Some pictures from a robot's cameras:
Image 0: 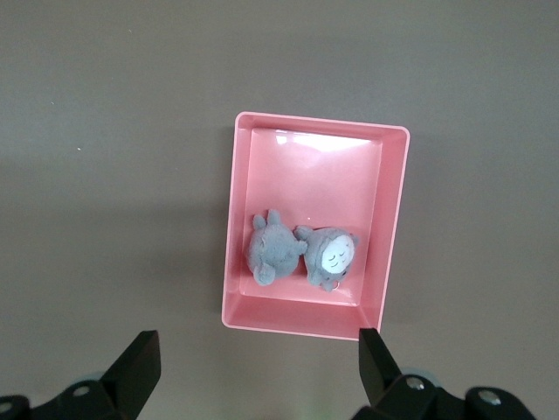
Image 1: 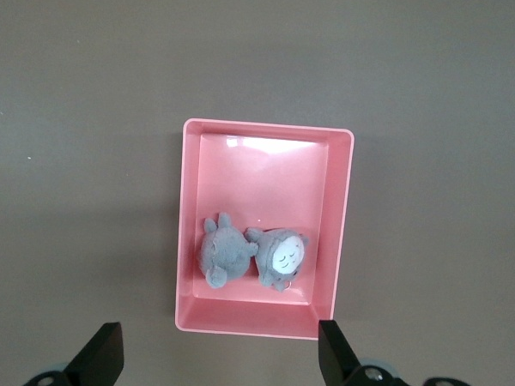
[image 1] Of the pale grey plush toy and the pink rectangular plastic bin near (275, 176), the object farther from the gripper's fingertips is the pink rectangular plastic bin.
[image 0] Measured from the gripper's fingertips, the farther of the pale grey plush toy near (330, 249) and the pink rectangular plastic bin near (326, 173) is the pink rectangular plastic bin.
